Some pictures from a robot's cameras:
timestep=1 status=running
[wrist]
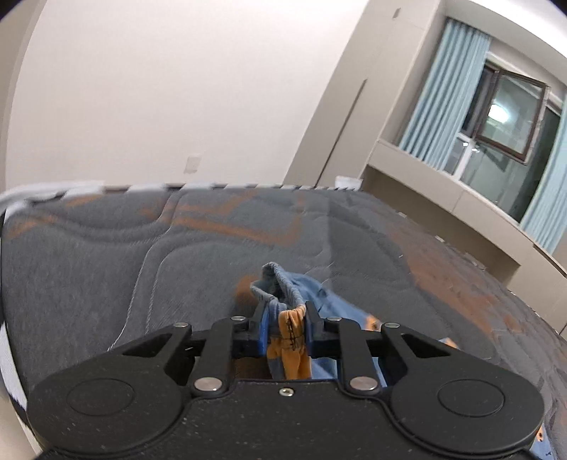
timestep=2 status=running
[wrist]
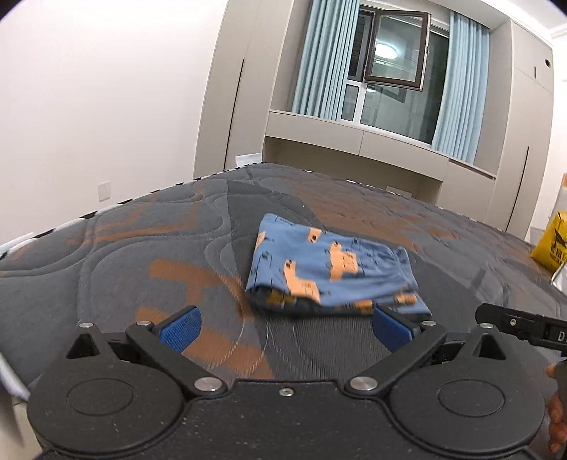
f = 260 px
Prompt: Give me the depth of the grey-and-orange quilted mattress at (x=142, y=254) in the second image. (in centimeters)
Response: 29.6 centimeters.

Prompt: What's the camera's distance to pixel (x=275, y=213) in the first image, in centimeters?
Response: 46.7 centimeters.

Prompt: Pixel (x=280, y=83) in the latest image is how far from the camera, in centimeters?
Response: 177.3 centimeters.

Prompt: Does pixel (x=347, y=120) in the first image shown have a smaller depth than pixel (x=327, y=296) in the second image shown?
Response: Nope.

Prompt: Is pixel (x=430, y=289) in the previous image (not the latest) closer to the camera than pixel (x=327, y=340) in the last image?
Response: Nope.

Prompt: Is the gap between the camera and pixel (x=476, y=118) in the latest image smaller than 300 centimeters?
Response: Yep.

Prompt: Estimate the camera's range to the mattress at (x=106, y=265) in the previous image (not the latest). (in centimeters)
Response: 18.5 centimeters.

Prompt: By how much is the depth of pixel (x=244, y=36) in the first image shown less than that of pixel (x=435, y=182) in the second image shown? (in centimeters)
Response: 74.7 centimeters.

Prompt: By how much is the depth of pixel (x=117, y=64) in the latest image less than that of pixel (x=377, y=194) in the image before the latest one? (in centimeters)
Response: 121.2 centimeters.

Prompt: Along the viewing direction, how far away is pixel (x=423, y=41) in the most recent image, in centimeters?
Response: 155.1 centimeters.

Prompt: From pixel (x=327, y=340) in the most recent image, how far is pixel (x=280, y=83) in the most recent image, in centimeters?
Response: 202.8 centimeters.

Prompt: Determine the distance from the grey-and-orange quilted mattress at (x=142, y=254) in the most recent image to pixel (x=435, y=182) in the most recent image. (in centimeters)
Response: 205.5 centimeters.

